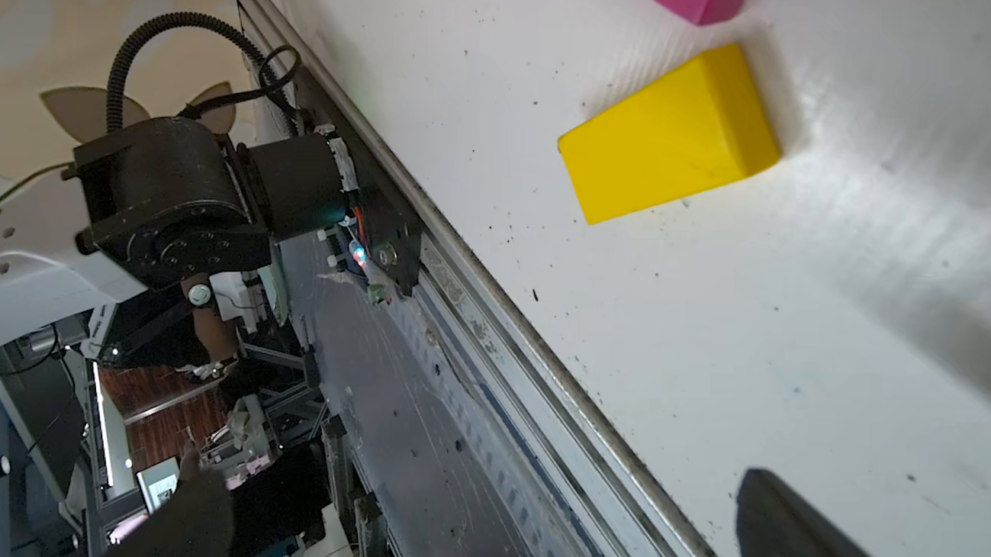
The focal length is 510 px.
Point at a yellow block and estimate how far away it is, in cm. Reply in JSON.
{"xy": [687, 136], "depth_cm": 12.0}
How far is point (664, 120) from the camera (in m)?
0.12
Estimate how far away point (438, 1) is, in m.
0.20
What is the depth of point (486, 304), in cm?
24.2
